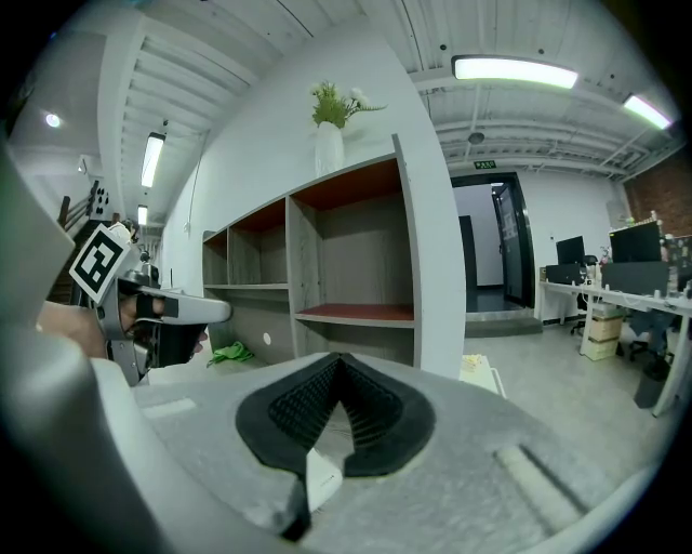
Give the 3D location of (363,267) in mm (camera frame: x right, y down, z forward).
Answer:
(46, -17, 399)

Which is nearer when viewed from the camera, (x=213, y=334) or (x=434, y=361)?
(x=434, y=361)

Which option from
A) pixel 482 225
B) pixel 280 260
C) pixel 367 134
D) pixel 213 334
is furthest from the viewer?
pixel 482 225

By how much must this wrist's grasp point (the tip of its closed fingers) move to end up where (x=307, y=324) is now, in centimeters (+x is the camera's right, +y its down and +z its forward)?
(-8.2, 6.4, 26.7)

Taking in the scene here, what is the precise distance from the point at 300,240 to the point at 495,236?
13.541 ft

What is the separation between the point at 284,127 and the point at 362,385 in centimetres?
87.2

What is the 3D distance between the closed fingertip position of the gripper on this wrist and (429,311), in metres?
0.29

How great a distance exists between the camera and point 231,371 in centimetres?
50.2

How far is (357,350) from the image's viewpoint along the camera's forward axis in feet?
1.36

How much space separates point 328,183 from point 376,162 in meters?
0.11

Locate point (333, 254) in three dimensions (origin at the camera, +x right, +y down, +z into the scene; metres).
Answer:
(-0.031, -0.054, 0.437)

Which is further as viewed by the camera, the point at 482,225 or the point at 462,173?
the point at 482,225

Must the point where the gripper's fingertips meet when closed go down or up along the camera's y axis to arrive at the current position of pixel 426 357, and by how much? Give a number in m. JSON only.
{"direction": "down", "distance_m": 0.137}

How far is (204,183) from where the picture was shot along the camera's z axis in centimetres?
99.1

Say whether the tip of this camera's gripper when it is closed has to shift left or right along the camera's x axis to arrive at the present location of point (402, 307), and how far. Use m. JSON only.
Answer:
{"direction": "right", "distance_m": 0.126}

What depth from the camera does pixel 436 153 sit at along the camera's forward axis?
30.3 centimetres

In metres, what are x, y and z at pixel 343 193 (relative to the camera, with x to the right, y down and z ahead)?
(-0.004, -0.184, 0.346)

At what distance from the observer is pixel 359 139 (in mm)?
390

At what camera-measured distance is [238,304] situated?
674 mm

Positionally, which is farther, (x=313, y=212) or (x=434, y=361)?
(x=313, y=212)

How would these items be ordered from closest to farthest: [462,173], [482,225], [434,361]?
[434,361] → [462,173] → [482,225]

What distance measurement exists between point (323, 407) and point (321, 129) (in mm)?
513

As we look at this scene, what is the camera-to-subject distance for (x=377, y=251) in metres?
0.38

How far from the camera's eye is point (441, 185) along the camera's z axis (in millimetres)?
305

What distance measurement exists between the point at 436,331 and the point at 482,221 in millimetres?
3907

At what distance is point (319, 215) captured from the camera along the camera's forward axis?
0.44 meters

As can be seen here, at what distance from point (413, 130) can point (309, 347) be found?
24.11 inches
